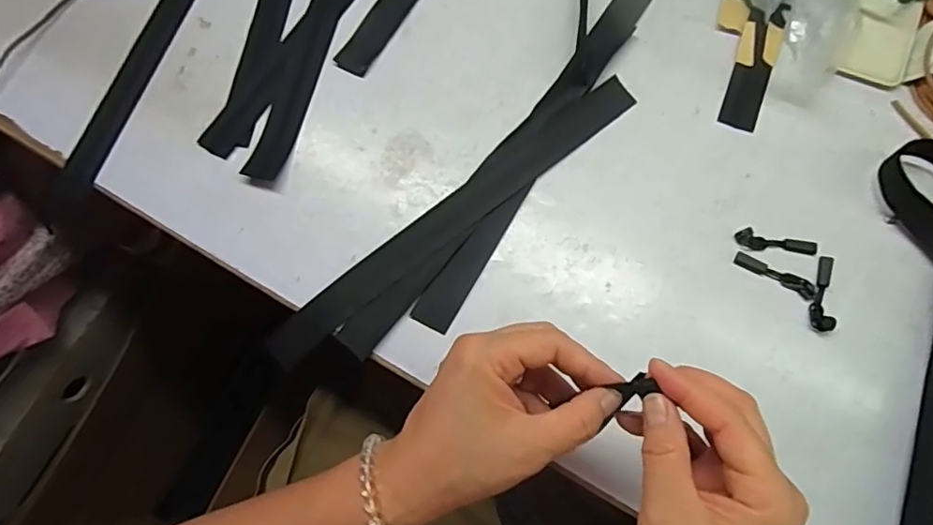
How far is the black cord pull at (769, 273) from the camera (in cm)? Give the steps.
Edges: (735, 254), (815, 294)
True size ≈ 6.8 cm
Apparent size = sqrt((815 - 735)^2 + (294 - 254)^2) = 89 px
Focal length ≈ 540 px
Distance from the camera = focal length * true size / apparent size = 540 * 6.8 / 89 = 41.3 cm
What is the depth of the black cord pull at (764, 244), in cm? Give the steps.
Edges: (733, 235), (816, 254)
True size ≈ 6.6 cm
Apparent size = sqrt((816 - 733)^2 + (254 - 235)^2) = 85 px
Distance from the camera = focal length * true size / apparent size = 540 * 6.6 / 85 = 41.9 cm
